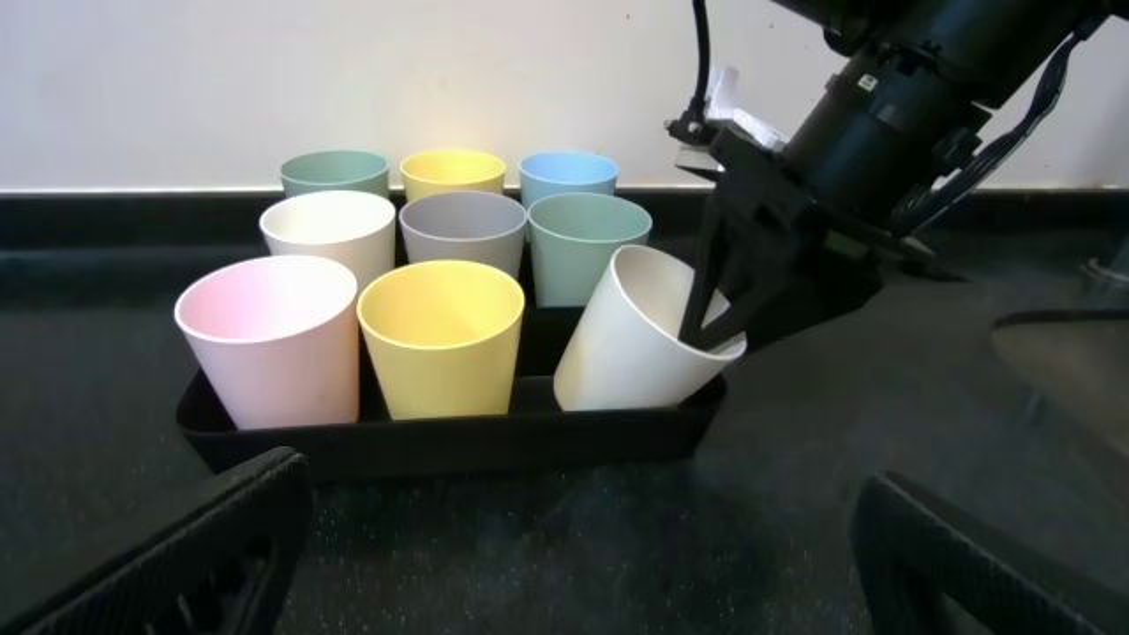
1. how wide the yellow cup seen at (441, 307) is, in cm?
6.3 cm
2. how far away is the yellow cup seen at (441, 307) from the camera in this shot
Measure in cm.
29.3 cm
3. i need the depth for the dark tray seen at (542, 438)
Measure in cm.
27.1 cm
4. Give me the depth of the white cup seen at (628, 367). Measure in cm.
25.8 cm
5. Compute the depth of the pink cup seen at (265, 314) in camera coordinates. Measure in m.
0.279 m
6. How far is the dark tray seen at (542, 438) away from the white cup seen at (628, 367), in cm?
5.4 cm
